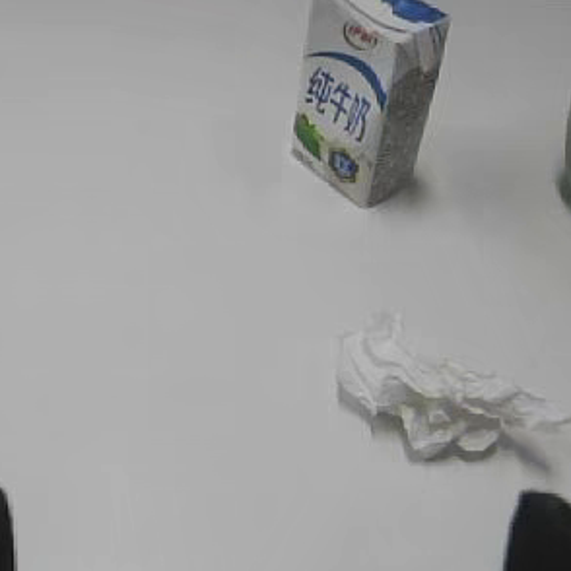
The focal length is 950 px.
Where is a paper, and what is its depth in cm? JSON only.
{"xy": [449, 404], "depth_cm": 38.9}
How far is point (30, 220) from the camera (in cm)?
49.4
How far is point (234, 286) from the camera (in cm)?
46.6
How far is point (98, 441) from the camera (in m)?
0.399
